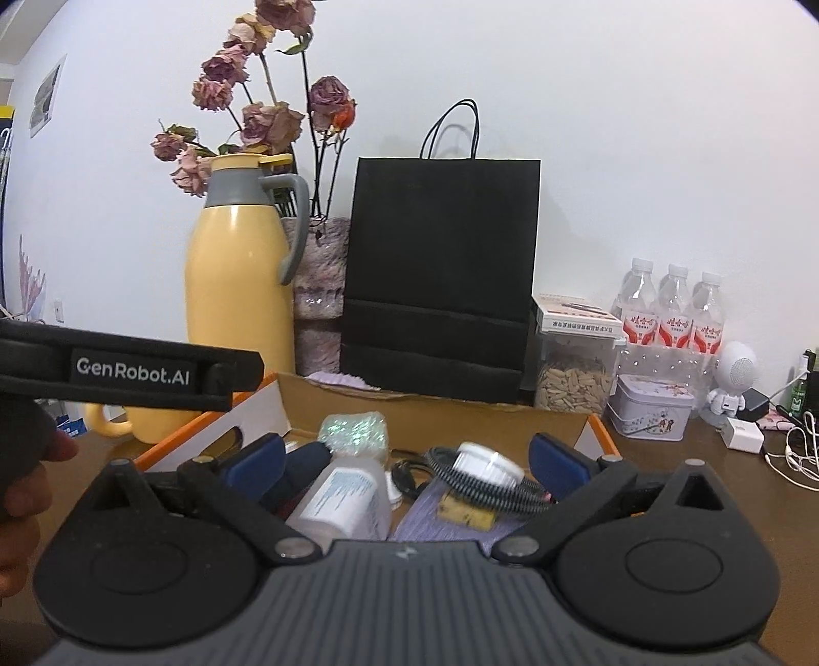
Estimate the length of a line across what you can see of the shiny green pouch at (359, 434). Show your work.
Real size ≈ 6.0 cm
Endpoints: (319, 428), (388, 439)
Apparent size = sqrt((388 - 319)^2 + (439 - 428)^2) = 70 px
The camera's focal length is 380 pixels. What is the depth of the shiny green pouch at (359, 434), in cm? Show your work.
Depth = focal length * real size / apparent size = 380 * 6.0 / 70 = 32.6 cm
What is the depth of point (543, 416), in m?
0.338
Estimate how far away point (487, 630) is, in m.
0.038
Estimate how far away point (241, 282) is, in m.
0.389
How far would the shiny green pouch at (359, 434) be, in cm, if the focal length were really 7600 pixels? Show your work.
Depth = focal length * real size / apparent size = 7600 * 6.0 / 70 = 651.4 cm
